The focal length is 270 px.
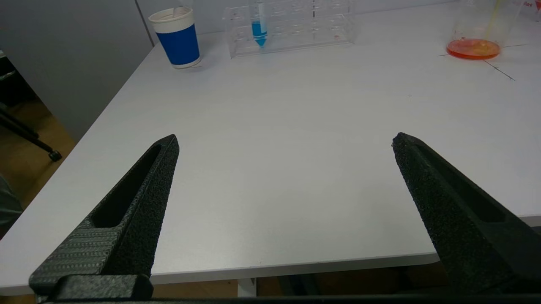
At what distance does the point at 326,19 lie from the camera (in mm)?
575

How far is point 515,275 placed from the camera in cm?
6.1

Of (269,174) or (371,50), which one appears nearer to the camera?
(269,174)

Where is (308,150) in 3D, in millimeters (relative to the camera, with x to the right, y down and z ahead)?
(46, 1, 307)

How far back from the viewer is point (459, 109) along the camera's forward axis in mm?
324

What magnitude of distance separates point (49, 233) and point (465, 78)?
53.2 cm

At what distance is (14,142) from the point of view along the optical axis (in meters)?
1.806

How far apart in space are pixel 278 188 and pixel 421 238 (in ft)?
0.426

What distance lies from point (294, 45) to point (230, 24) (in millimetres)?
137

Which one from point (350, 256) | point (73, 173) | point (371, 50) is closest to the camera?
point (350, 256)

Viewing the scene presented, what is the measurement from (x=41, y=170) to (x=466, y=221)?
201.7 centimetres

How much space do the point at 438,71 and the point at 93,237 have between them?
0.455 metres

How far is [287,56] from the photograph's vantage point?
496 mm

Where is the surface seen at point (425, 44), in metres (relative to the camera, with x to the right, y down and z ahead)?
(0.267, -0.178, 0.458)

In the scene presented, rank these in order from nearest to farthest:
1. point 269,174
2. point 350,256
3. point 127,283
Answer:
point 127,283
point 350,256
point 269,174

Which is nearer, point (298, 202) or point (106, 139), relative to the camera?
point (298, 202)

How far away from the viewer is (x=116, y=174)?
0.319 m

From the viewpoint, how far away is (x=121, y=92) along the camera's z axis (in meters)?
0.477

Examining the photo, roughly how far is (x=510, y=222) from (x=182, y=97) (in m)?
0.427

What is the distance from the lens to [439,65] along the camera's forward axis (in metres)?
0.405

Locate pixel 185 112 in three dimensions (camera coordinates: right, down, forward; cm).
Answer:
(-12.1, -5.5, 40.0)

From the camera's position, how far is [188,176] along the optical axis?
30.2cm

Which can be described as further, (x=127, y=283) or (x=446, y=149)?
(x=446, y=149)
